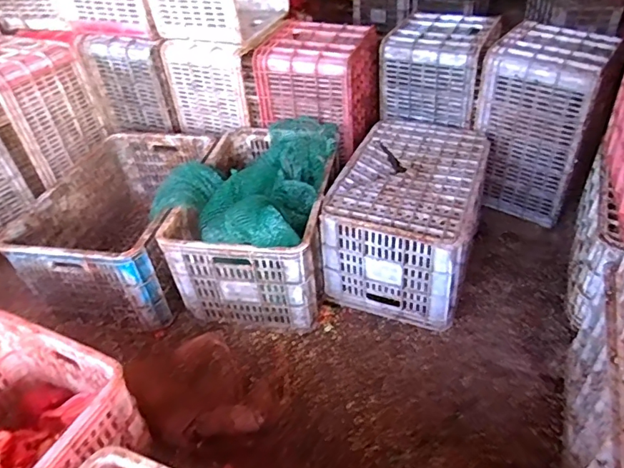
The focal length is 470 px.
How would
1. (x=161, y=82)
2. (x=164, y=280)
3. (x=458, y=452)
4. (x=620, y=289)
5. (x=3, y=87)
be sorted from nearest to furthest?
(x=620, y=289) < (x=458, y=452) < (x=164, y=280) < (x=3, y=87) < (x=161, y=82)

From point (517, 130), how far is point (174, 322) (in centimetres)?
105.0

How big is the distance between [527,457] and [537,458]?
0.066 ft

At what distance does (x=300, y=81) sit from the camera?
4.345ft

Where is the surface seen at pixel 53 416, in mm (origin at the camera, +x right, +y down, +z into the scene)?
(-472, 333, 941)

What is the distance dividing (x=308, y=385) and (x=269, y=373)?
0.095m

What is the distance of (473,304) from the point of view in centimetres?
120.1

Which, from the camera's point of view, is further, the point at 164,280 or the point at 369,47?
the point at 369,47

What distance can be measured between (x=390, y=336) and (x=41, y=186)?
3.861 ft

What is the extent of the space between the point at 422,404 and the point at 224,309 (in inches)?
20.21

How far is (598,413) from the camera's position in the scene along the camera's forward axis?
773mm

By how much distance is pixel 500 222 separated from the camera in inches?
54.81

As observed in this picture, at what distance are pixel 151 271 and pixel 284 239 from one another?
1.168 feet

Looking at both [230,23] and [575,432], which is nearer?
[575,432]

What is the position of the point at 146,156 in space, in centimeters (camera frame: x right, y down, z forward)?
(-50.9, -24.4, 149.4)

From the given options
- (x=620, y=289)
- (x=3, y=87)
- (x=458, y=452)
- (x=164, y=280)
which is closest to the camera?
(x=620, y=289)

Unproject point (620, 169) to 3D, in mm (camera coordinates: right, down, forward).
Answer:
(700, -146, 1008)

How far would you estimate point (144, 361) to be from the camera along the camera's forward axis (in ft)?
3.721

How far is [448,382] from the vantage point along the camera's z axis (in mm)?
1064

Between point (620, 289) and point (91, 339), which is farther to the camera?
point (91, 339)

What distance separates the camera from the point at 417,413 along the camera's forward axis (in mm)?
1026

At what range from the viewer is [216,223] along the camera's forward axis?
1022 millimetres

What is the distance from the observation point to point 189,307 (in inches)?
47.78
